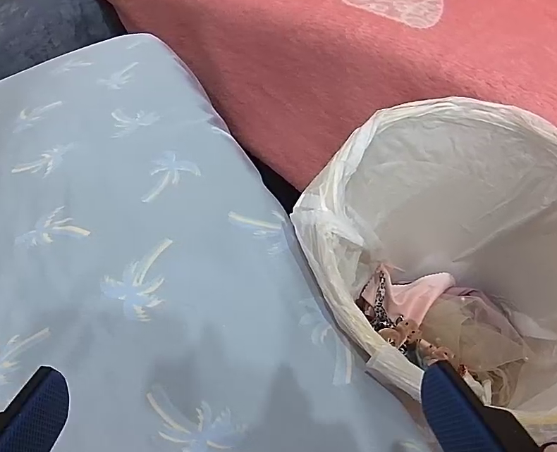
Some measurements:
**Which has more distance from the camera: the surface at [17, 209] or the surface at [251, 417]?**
The surface at [17, 209].

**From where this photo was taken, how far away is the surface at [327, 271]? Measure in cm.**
Around 22.6 cm.

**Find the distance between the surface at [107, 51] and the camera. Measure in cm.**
Around 44.8 cm.

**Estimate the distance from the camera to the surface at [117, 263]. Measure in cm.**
Around 25.2 cm.

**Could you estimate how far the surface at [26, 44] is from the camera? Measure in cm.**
Around 60.9 cm.

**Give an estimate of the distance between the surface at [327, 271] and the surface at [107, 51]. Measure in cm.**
Around 38.8 cm.

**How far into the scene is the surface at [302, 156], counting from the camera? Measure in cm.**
Around 50.4 cm.

